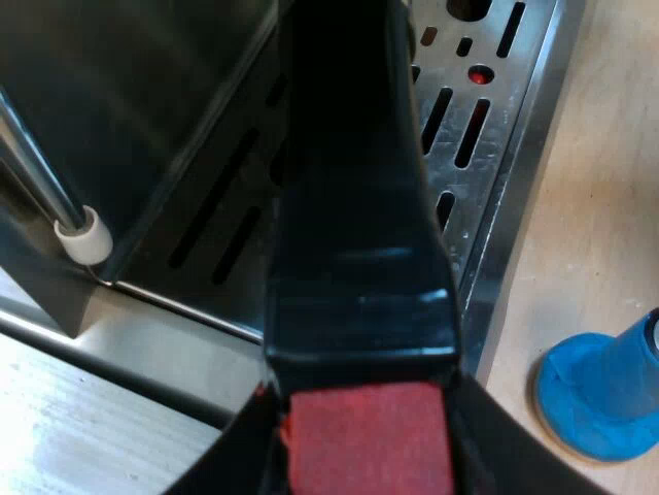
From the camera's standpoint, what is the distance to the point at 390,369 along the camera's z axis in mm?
77

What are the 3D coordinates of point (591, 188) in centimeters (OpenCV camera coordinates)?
(12.3, -3.6, 30.5)

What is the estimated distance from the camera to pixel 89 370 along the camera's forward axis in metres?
0.202

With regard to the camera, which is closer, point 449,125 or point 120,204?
point 120,204

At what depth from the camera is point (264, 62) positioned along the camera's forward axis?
0.259m

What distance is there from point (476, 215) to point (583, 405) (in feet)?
0.270

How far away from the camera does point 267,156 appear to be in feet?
0.776

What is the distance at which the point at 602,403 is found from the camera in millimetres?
227

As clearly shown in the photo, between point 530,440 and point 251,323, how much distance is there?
132 millimetres

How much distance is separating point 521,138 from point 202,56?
0.126 metres

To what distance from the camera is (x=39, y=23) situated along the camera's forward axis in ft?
0.481

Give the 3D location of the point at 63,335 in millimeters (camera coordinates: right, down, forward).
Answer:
(-89, 23, 204)

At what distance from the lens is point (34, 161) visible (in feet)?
0.484

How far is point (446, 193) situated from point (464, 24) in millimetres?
90

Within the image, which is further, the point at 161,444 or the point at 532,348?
the point at 532,348

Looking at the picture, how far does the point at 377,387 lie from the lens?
7.8cm

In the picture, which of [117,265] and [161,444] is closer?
[161,444]

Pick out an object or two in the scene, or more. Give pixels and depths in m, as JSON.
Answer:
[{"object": "blue tamper", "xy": [602, 396], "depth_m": 0.225}, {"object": "drip tray", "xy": [484, 113], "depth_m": 0.253}, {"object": "handle", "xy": [350, 206], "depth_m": 0.089}]
